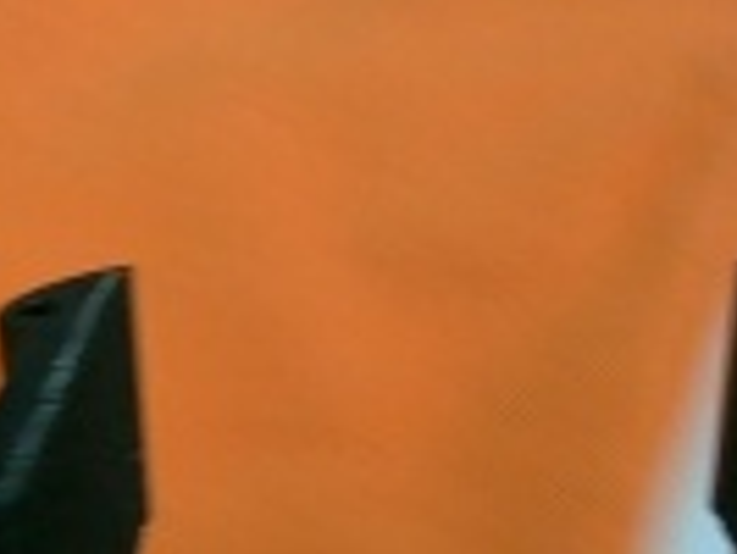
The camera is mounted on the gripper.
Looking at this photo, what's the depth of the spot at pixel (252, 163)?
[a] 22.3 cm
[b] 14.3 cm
[a] 22.3 cm

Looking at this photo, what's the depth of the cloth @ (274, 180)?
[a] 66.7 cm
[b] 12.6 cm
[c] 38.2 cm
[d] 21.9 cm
[d] 21.9 cm

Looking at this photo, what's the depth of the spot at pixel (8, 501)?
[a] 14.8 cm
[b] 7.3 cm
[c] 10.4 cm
[b] 7.3 cm

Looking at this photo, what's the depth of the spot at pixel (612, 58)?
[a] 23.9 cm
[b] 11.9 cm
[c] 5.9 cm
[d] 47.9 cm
[a] 23.9 cm

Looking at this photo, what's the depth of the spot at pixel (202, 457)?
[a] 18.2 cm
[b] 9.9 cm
[a] 18.2 cm

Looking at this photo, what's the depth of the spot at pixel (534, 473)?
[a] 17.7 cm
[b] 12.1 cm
[a] 17.7 cm

